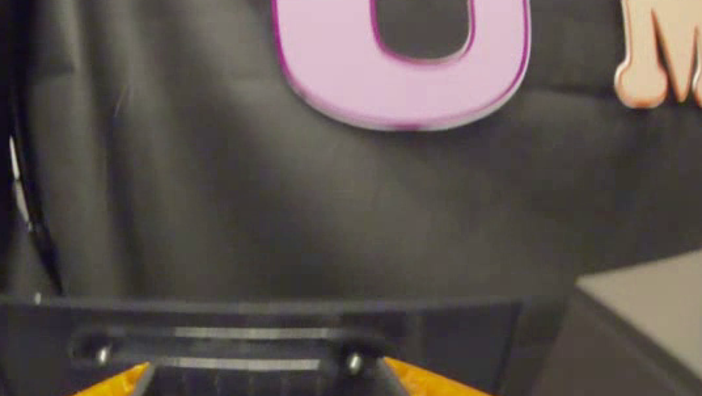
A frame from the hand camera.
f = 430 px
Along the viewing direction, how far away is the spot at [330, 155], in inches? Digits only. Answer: 16.7
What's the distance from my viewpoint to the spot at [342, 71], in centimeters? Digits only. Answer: 39.9
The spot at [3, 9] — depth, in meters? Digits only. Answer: 0.261
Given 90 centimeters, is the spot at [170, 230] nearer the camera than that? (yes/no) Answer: yes
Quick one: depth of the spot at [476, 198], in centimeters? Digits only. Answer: 45.3
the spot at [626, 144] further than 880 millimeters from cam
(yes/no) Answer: no
